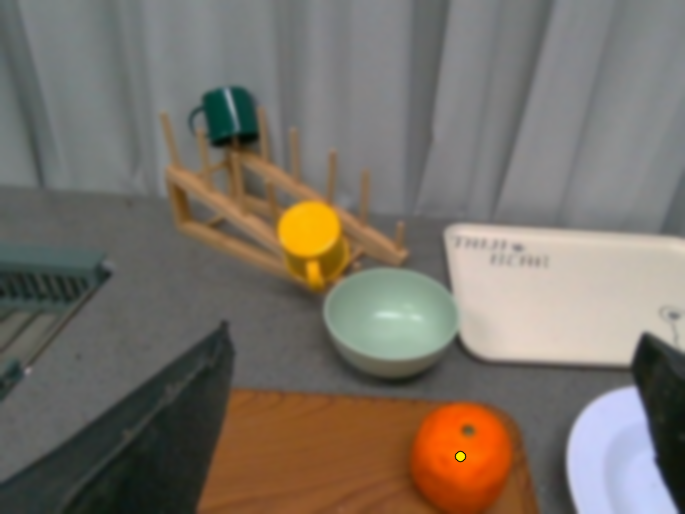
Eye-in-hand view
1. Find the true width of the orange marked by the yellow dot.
approx. 6.9 cm
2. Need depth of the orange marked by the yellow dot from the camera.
approx. 32.8 cm
